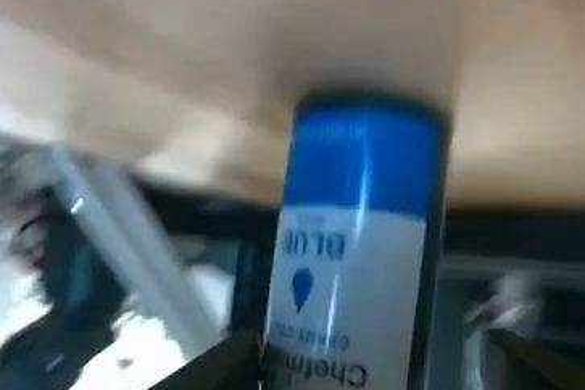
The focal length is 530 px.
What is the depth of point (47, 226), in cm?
43.7
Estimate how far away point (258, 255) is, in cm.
27.9
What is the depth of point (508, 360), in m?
0.095
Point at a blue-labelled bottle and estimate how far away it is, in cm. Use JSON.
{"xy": [358, 240], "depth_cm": 9.8}
